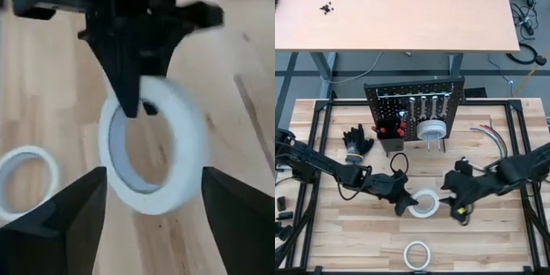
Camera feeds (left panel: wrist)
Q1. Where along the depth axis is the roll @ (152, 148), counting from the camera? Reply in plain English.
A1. It's 350 mm away.

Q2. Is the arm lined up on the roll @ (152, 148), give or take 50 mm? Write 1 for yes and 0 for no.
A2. 0

